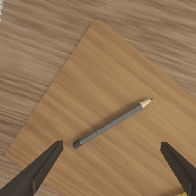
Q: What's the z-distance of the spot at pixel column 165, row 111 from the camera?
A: about 15.7 cm
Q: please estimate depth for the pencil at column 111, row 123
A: about 16.1 cm
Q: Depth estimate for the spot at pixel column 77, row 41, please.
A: about 15.8 cm
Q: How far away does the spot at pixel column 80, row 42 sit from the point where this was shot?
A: about 15.6 cm
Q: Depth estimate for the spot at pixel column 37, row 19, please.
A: about 16.0 cm
